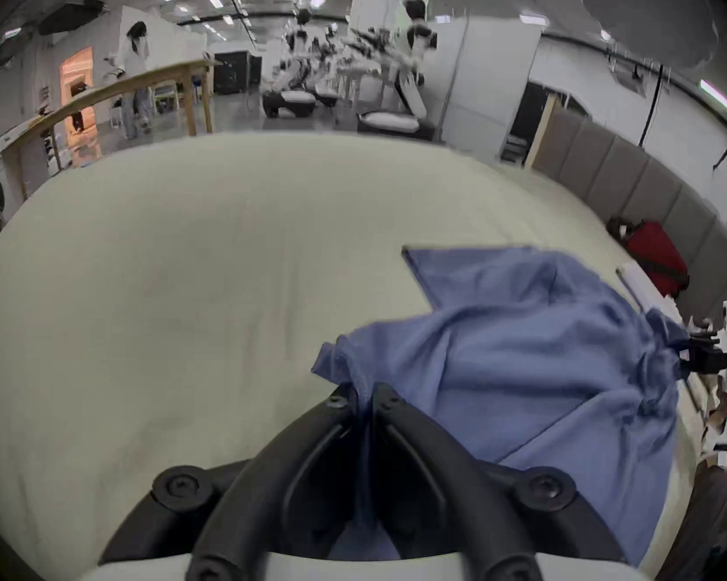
Prompt: what's the real distance the spot at pixel <480, 113> to the spot at pixel <373, 145>
Use a full sentence.
Response: The distance from the spot at pixel <480, 113> to the spot at pixel <373, 145> is 248.1 cm.

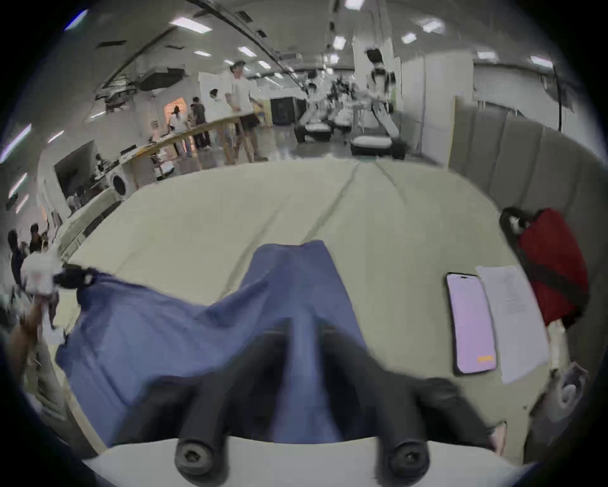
Prompt: what's the real distance the spot at pixel <269, 292> to the spot at pixel <303, 143>
Use a full sentence.
Response: The distance from the spot at pixel <269, 292> to the spot at pixel <303, 143> is 364.7 cm.

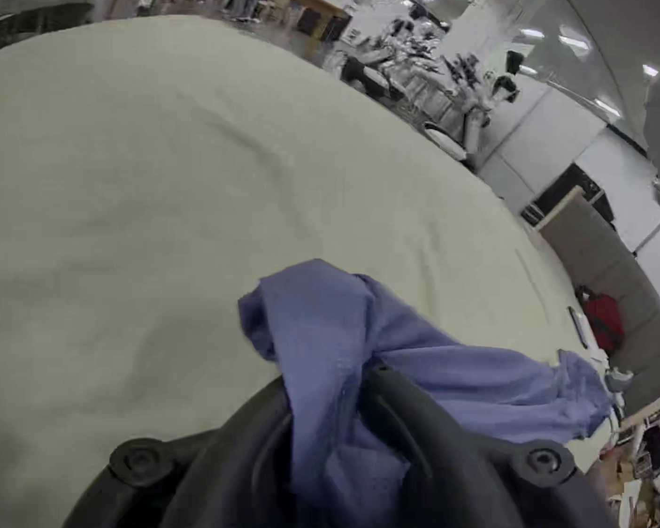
Prompt: what's the real distance the spot at pixel <148, 87> to the spot at pixel <236, 332>
Use a full sentence.
Response: The distance from the spot at pixel <148, 87> to the spot at pixel <236, 332> is 32.3 cm.

